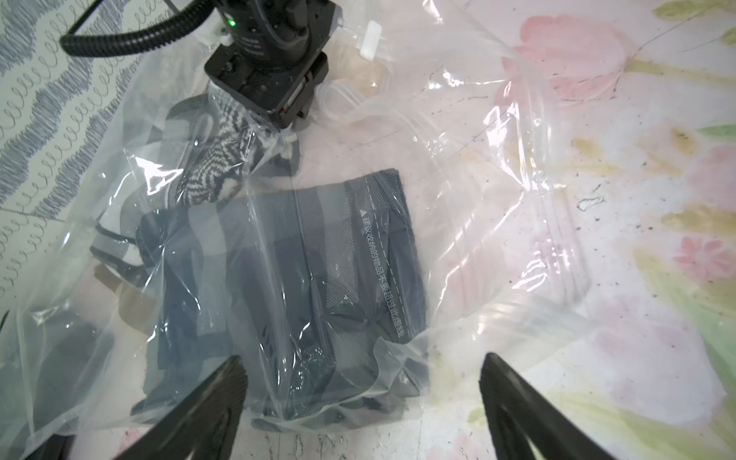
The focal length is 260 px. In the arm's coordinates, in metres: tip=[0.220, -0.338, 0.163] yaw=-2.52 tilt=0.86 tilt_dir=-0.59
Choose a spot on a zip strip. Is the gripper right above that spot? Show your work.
Zip strip: pixel (535, 159)
Spot straight below the gripper: (427, 337)
Offset right in the image ≈ 0.106 m
Offset up in the image ≈ 0.139 m
Image right, in the arm's axes = (cos(yaw), sin(yaw)) = (cos(-2.52), sin(-2.52)) = (-0.813, -0.582)
Image up, in the arm's axes = (-sin(yaw), cos(yaw)) = (0.582, -0.813)
Move = offset right × image right + offset up × image up = 0.106 × (-0.813, -0.582) + 0.139 × (0.582, -0.813) = (-0.005, -0.175) m
New position = tip + move = (0.220, -0.338) + (-0.005, -0.175) = (0.215, -0.513) m
Distance to move = √((-0.005)² + (-0.175)²) = 0.175 m
Lined up (within 0.02 m)? 0.175 ≥ 0.02, so no
